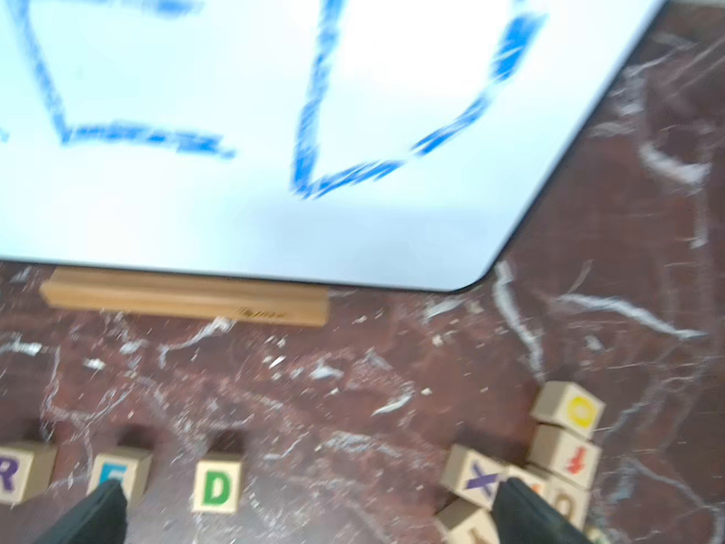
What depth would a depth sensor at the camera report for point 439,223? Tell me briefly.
The range from the camera to point 439,223 is 23.5 cm.
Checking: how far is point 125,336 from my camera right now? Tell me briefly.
Point 125,336 is at a depth of 27.7 cm.
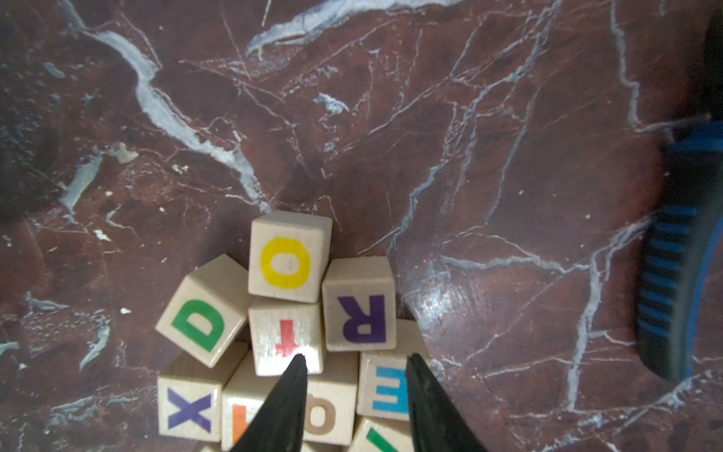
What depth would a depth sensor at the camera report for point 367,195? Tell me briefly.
The range from the camera to point 367,195 is 12.6 cm.
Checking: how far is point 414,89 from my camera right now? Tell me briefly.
Point 414,89 is at a depth of 11.8 cm.
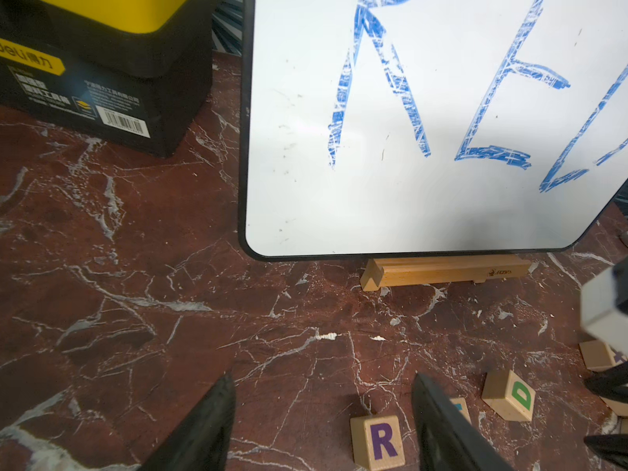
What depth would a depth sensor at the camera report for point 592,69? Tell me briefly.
The range from the camera to point 592,69 is 19.4 cm.
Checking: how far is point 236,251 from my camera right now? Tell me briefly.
Point 236,251 is at a depth of 26.5 cm.
